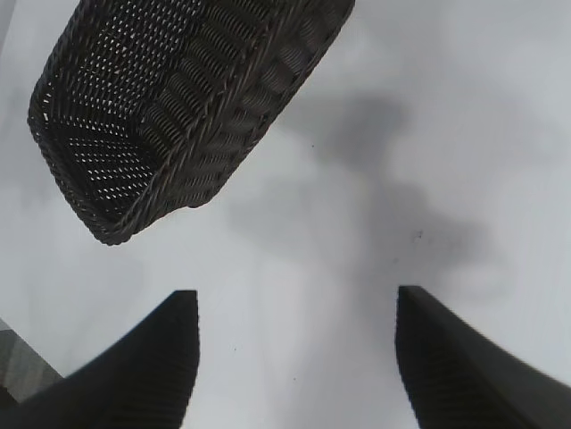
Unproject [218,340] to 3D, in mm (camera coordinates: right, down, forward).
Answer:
(-57, 110, 374)

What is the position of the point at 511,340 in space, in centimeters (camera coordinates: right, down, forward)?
(13.3, 8.1, 27.6)

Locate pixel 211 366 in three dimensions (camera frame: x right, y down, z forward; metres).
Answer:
(-0.063, 0.131, 0.372)

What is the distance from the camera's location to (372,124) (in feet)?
1.139

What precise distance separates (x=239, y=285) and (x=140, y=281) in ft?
0.366

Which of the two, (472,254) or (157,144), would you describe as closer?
(472,254)

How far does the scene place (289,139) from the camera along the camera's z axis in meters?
0.380

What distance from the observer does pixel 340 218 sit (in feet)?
1.130

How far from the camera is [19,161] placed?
56.3cm

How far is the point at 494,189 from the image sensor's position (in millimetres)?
298

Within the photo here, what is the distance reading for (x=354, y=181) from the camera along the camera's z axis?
0.345 metres

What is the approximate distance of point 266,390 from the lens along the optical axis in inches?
13.57

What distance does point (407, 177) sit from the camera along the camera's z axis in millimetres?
326

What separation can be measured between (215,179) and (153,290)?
125 millimetres

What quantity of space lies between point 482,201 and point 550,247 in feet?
0.156

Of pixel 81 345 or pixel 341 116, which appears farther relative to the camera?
pixel 81 345

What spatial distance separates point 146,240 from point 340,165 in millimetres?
203

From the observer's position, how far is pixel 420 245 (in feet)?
1.025

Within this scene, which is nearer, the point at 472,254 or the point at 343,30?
the point at 472,254

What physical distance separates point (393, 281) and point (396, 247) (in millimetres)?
24

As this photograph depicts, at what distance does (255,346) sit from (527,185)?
0.224 meters
